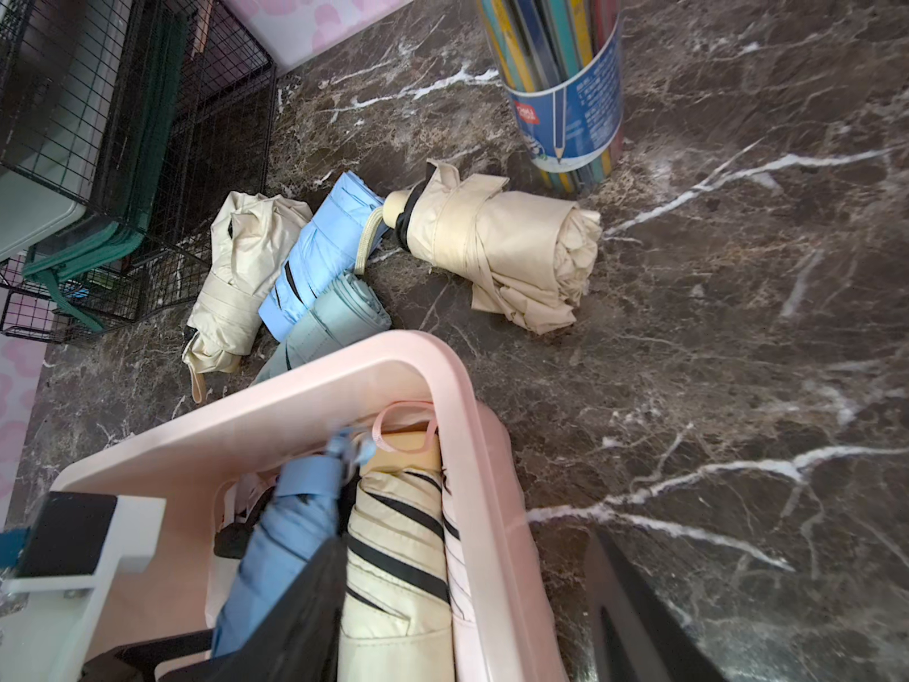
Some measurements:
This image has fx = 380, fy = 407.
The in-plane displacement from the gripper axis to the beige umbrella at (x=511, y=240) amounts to 36 millimeters to the right and 34 millimeters up.
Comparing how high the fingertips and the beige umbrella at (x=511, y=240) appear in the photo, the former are lower.
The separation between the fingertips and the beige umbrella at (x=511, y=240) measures 188 millimeters.
